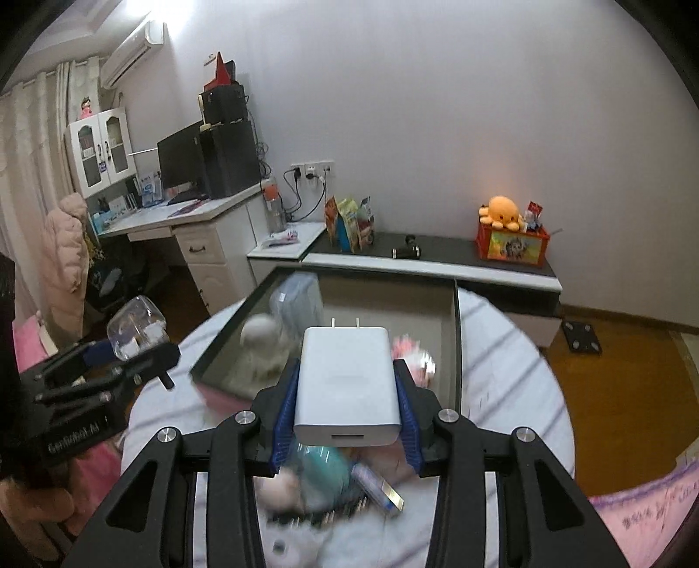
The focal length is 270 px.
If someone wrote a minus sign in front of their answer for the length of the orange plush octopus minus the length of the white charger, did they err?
Yes.
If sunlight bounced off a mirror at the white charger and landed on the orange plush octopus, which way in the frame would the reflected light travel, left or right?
Right.
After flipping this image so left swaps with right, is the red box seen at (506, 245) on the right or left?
Left.
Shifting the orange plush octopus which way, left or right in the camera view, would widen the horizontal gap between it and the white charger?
Right.
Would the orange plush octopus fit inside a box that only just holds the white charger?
No.
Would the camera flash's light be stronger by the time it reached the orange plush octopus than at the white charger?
No.
